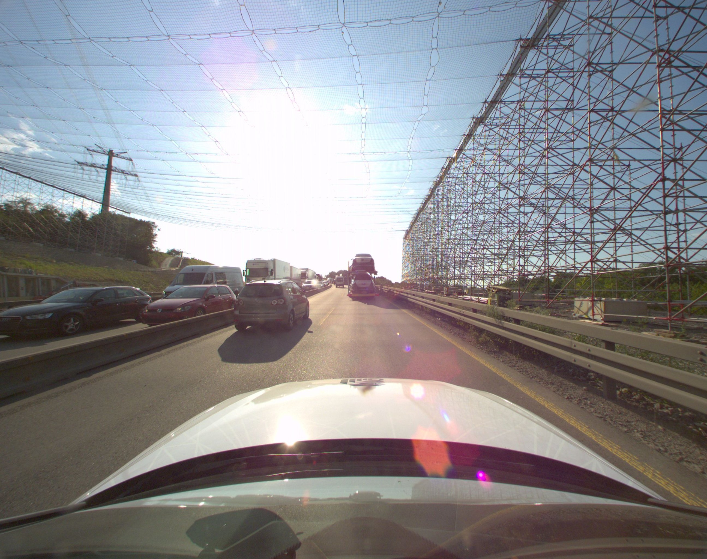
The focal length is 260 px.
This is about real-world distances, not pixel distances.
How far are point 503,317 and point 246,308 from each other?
251 inches

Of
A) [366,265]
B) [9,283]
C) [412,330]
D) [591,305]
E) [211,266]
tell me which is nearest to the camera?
[412,330]

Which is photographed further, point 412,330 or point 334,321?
point 334,321

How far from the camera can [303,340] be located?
673 centimetres

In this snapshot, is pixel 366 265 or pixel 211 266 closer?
pixel 211 266

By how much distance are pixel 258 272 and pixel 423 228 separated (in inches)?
1364

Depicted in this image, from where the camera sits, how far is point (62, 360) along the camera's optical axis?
4.25 m

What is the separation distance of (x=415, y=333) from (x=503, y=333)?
8.66 ft

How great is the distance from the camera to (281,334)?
294 inches

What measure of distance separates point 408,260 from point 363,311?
58175 millimetres

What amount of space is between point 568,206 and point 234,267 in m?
22.2

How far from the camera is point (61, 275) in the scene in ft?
194

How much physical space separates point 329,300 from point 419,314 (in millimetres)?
10277

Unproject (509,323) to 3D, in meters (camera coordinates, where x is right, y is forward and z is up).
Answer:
(2.91, 5.08, -0.87)

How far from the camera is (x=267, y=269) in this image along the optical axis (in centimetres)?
2620

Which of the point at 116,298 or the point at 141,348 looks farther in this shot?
the point at 116,298

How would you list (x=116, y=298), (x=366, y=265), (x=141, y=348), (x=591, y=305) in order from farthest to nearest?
1. (x=366, y=265)
2. (x=591, y=305)
3. (x=116, y=298)
4. (x=141, y=348)

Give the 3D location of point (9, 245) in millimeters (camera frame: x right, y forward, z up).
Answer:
(-84790, 64370, 7744)

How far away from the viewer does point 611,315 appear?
10.6 metres

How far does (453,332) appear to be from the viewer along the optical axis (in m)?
7.65

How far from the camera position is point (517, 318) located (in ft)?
17.5

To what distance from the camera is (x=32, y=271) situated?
47874 mm

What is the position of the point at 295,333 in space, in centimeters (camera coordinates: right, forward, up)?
(-184, 776, -160)
